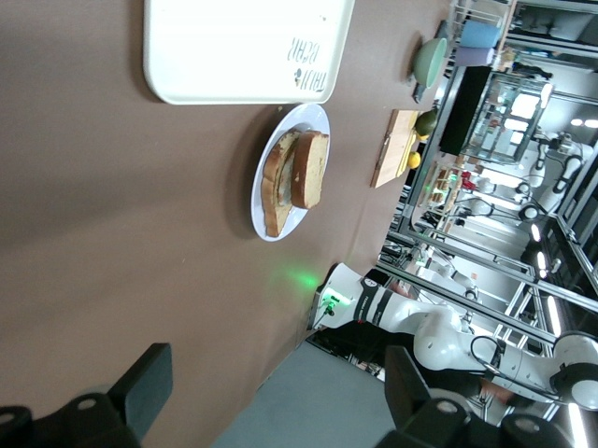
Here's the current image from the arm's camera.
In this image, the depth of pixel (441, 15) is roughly 109 cm.
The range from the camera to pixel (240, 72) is 41 cm.
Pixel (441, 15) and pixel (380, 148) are 46 cm apart.
